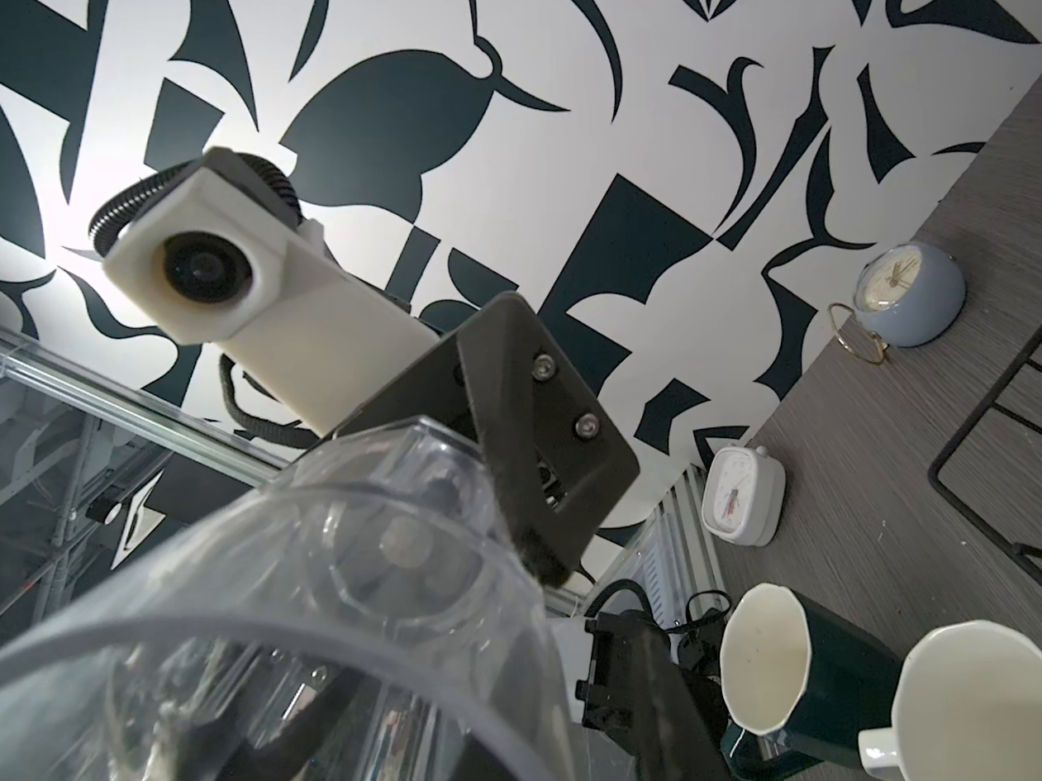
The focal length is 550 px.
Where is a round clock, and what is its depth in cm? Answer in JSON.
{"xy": [908, 295], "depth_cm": 47.5}
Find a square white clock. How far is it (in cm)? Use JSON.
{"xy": [741, 497], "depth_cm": 57.9}
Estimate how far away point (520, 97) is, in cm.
58.6
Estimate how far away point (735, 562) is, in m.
0.60
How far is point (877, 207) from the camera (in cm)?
64.0
